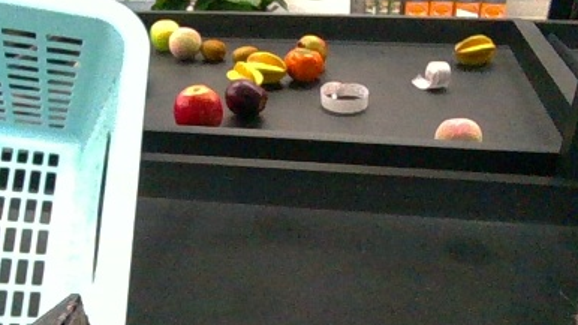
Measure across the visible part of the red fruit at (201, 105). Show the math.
True size ≈ 9.0 cm
Opposite edges: (174, 105), (222, 105)
Size in the image = 222 - 174 = 48 px
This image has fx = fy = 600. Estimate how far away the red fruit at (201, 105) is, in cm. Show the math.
Distance from the camera = focal length · true size / size in the image = 600 · 9.0 / 48 = 112.5 cm
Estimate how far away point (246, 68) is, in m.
1.301
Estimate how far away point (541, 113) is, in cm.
117.7
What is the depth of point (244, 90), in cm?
117.8
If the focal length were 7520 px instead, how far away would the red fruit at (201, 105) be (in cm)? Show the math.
Distance from the camera = focal length · true size / size in the image = 7520 · 9.0 / 48 = 1410.0 cm
